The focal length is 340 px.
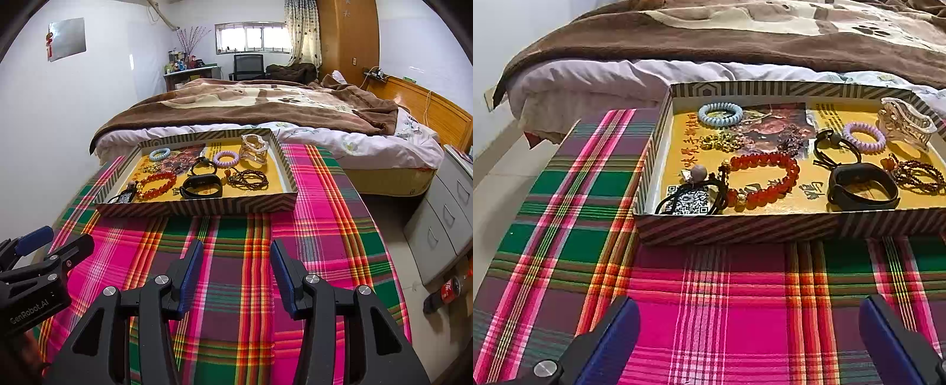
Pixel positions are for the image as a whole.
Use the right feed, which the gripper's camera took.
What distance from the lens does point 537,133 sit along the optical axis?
0.753 metres

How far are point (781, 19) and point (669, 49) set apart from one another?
0.481 m

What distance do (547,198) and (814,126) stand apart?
30.1cm

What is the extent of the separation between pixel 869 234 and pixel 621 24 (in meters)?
0.824

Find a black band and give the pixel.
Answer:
(862,185)

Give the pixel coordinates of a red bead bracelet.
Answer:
(764,178)

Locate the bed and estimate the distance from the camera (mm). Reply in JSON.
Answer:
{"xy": [783, 33], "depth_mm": 838}

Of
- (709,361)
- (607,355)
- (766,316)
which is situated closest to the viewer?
(607,355)

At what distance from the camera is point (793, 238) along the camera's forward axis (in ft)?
0.799

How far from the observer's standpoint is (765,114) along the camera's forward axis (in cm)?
39.5

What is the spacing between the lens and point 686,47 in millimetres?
715

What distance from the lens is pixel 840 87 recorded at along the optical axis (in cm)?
39.5

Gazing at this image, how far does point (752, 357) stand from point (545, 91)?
2.399 ft

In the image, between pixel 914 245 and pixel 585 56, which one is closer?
pixel 914 245

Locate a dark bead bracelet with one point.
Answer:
(919, 175)

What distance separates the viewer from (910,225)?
233 mm

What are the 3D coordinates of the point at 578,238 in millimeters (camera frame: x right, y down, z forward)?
(-111, 37, 266)

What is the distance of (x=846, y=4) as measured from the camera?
143.3 cm

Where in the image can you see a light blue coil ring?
[720,112]

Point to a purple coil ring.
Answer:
[864,137]

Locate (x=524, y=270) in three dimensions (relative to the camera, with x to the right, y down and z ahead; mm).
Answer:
(-155, 62, 241)

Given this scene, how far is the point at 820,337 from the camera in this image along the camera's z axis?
189 mm
